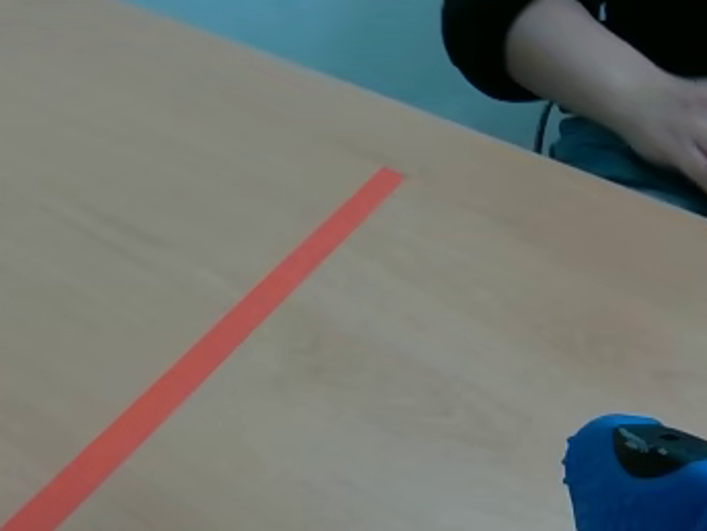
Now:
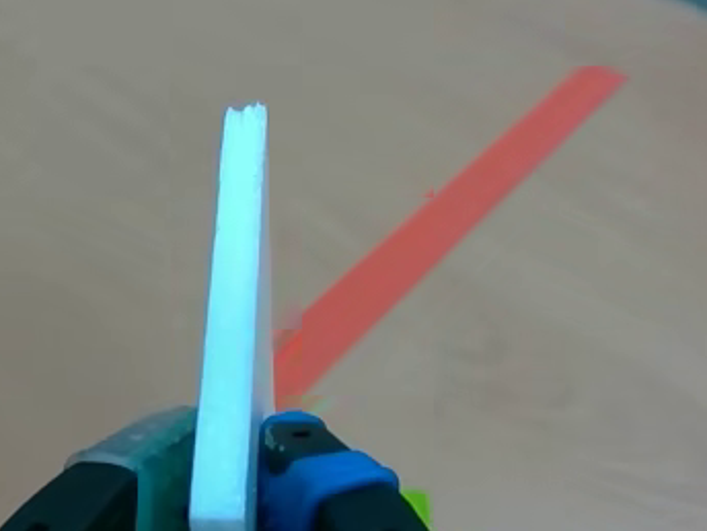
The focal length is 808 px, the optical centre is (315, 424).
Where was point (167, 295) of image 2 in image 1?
[130, 327]
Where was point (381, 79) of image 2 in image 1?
[250, 186]
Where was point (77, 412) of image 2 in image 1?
[87, 392]
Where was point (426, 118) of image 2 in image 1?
[279, 210]
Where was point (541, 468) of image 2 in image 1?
[341, 404]
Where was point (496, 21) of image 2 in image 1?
[325, 140]
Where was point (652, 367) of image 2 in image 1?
[406, 349]
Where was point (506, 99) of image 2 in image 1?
[330, 195]
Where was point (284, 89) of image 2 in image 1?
[189, 196]
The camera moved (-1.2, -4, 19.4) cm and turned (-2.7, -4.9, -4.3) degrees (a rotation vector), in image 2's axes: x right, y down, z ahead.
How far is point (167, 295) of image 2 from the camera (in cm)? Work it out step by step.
In image 1: (130, 327)
Lens distortion: small
With the camera's turn undone = (130, 327) rotated by (2.7, 4.9, 4.3) degrees = (209, 279)
Parallax in x = 209 - 167 = 42 px
Pixels from centre = 209 - 315 = -106 px
Depth = (focal length · move right - pixels from centre · move ahead) / parallax = (808 · (-1.2) - (-106) · 19.4) / 42 = (-969.6 - (-2056.4)) / 42 = 1086.8 / 42 = 25.9 cm
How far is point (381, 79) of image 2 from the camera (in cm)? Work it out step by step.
In image 1: (250, 186)
Lens distortion: small
With the camera's turn undone = (250, 186) rotated by (2.7, 4.9, 4.3) degrees = (338, 143)
Parallax in y = 143 - 79 = 64 px
Pixels from centre = 143 - 424 = -281 px
Depth = (focal length · move down - pixels from centre · move ahead) / parallax = (808 · (-4) - (-281) · 19.4) / 64 = (-3232 - (-5451.4)) / 64 = 2219.4 / 64 = 34.7 cm
